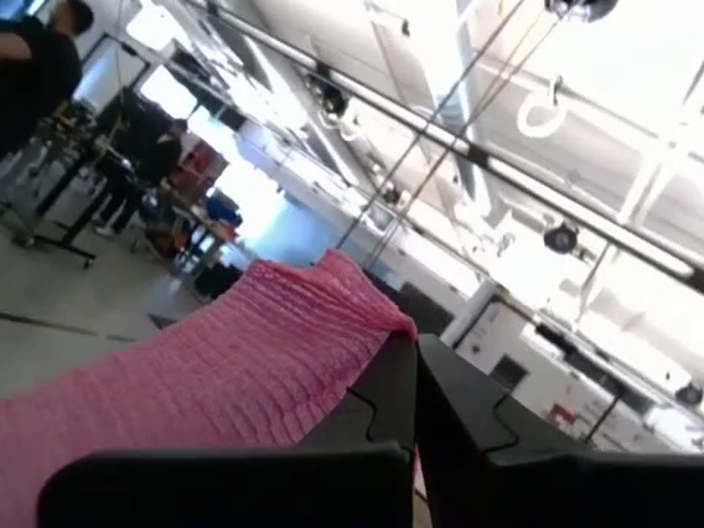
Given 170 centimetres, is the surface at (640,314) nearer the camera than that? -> Nope
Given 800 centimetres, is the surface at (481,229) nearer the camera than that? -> Yep
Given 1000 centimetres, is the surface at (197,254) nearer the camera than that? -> Yep
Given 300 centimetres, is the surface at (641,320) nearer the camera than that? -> Nope
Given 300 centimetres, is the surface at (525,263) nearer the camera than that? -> Nope
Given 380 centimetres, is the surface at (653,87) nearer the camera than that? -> Yep
